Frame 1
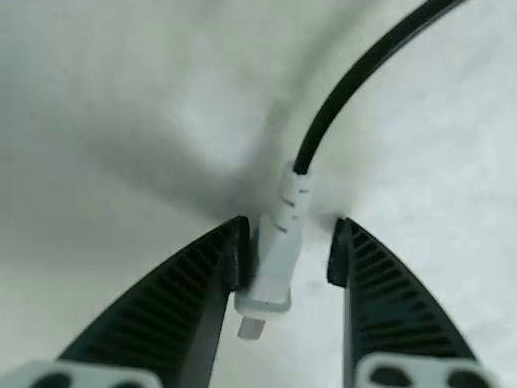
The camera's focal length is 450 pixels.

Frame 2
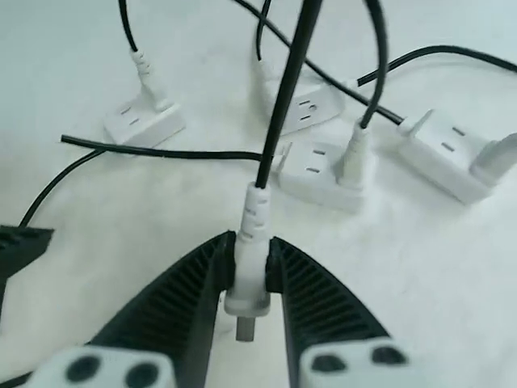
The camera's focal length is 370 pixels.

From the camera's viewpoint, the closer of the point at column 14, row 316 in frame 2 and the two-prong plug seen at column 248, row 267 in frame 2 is the two-prong plug seen at column 248, row 267 in frame 2.
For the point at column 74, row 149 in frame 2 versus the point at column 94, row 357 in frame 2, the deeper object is the point at column 74, row 149 in frame 2.
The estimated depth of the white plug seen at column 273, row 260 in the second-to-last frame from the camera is 0.12 m.
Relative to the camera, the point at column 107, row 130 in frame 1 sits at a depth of 0.11 m.
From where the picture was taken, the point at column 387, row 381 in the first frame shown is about 0.07 m away.
